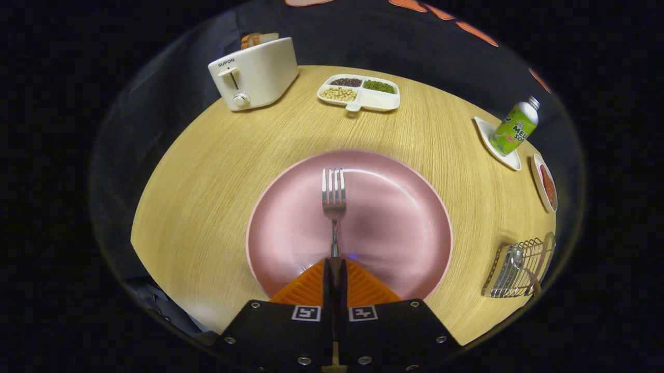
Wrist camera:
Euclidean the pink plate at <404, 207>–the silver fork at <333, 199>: 8.3 cm
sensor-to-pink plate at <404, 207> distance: 18.5 cm
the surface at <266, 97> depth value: 26.5 cm
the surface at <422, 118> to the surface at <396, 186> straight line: 20.1 cm
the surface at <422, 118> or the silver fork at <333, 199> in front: the silver fork at <333, 199>
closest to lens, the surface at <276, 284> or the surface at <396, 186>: the surface at <276, 284>
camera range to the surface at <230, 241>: 18.0 cm
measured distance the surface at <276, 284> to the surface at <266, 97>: 35.5 cm
